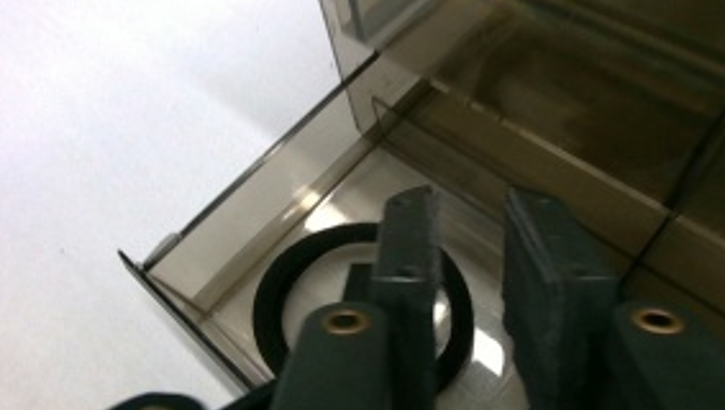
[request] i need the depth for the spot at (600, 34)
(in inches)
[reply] 3.0
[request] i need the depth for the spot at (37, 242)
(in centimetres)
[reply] 16.3
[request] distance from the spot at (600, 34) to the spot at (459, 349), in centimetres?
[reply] 7.1
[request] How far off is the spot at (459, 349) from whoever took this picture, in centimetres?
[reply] 11.8
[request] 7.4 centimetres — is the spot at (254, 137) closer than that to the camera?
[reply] no
